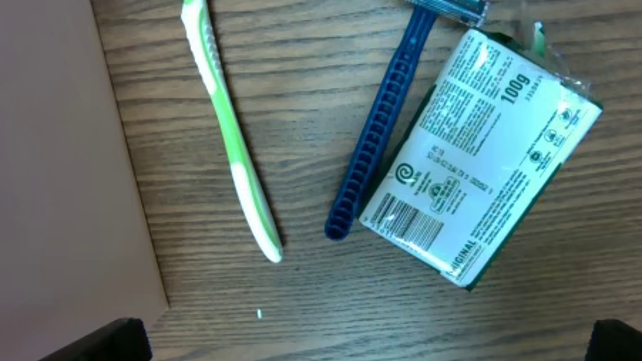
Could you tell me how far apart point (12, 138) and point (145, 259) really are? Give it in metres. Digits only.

0.085

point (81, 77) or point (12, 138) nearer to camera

point (12, 138)

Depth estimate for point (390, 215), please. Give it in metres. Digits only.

0.179

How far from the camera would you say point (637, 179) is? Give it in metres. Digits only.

0.182

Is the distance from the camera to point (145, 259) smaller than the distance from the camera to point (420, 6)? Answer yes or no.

no

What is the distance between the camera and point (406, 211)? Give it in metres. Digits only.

0.177

